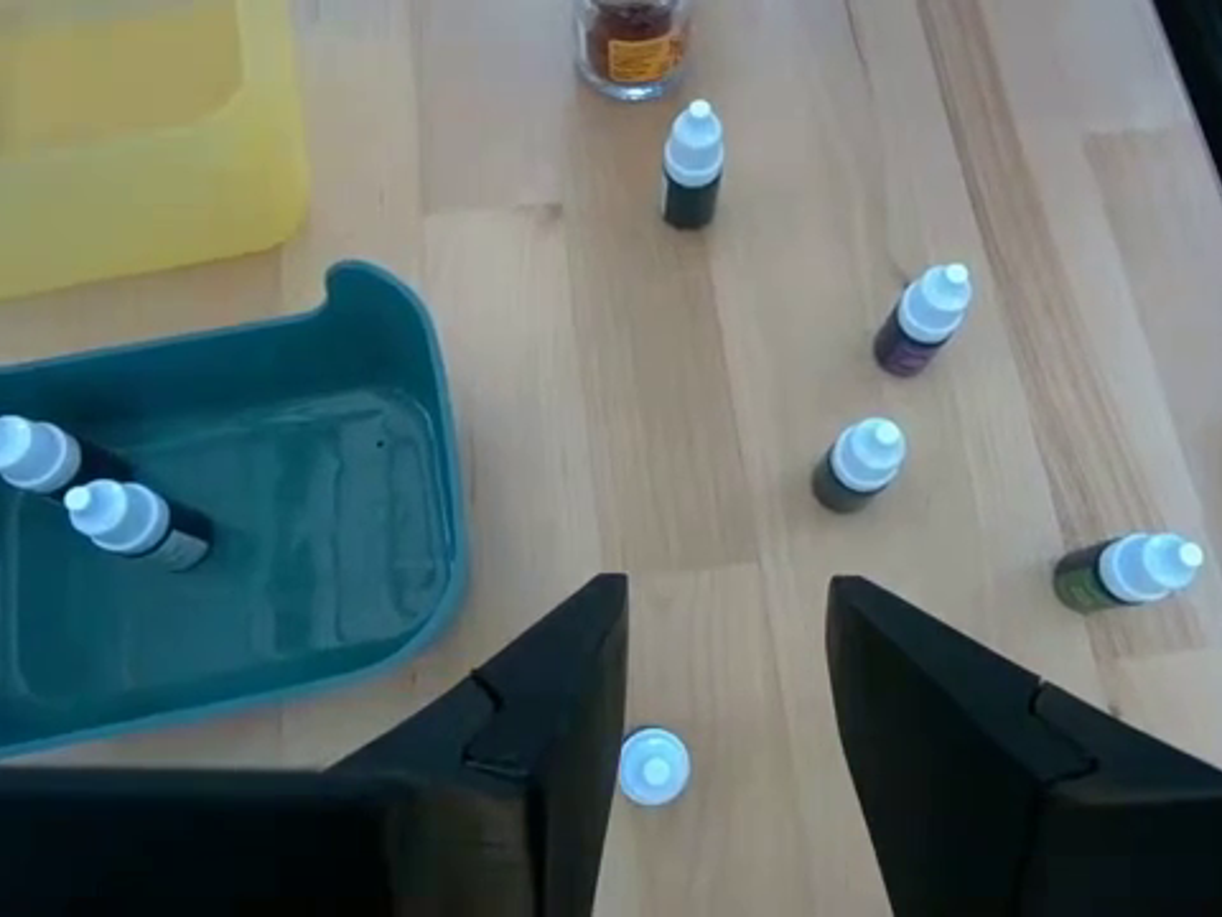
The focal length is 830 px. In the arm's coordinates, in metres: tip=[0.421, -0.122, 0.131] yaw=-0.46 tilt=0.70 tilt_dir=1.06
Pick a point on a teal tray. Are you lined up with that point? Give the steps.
Teal tray: pixel (39, 645)
Where the gripper would land if lowered straight down: (669, 693)
Error right in the picture ≈ -0.178 m
Error up in the picture ≈ 0.013 m
Picture right, in the arm's axes = (cos(yaw), sin(yaw)) = (cos(-0.46), sin(-0.46)) = (0.896, -0.444)
Picture up, in the arm's axes = (-sin(yaw), cos(yaw)) = (0.444, 0.896)
Move = error right × picture right + error up × picture up = -0.178 × (0.896, -0.444) + 0.013 × (0.444, 0.896) = (-0.154, 0.091) m
Target = tip + move = (0.421, -0.122) + (-0.154, 0.091) = (0.267, -0.031) m
Distance to move = √((-0.154)² + 0.091²) = 0.179 m
Lined up (within 0.02 m)? 0.179 ≥ 0.02, so no
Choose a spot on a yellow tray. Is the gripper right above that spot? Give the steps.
Yellow tray: pixel (85, 154)
Where the gripper would land if lowered straight down: (669, 693)
Error right in the picture ≈ -0.151 m
Error up in the picture ≈ 0.127 m
Picture right, in the arm's axes = (cos(yaw), sin(yaw)) = (cos(-0.46), sin(-0.46)) = (0.896, -0.444)
Picture up, in the arm's axes = (-sin(yaw), cos(yaw)) = (0.444, 0.896)
Move = error right × picture right + error up × picture up = -0.151 × (0.896, -0.444) + 0.127 × (0.444, 0.896) = (-0.079, 0.181) m
Target = tip + move = (0.421, -0.122) + (-0.079, 0.181) = (0.342, 0.059) m
Distance to move = √((-0.079)² + 0.181²) = 0.197 m
Lined up (within 0.02 m)? 0.197 ≥ 0.02, so no
